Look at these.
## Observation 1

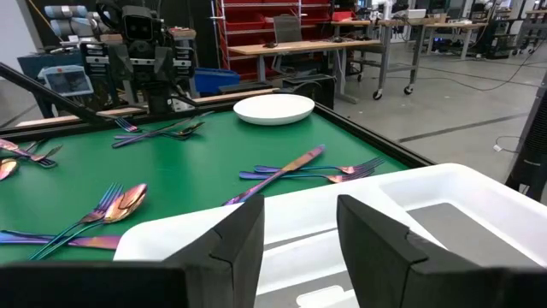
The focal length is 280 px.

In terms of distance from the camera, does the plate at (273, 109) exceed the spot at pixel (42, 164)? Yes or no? yes
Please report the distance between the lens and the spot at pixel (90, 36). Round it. 7 feet
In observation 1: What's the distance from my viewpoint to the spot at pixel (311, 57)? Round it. 12 feet
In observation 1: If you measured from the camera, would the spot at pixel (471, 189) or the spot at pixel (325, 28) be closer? the spot at pixel (471, 189)
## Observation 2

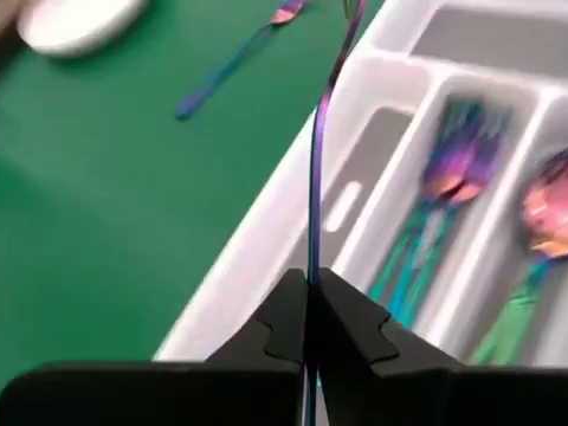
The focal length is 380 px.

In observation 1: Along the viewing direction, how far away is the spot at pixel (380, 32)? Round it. 11 feet
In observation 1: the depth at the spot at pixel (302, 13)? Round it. 12 feet
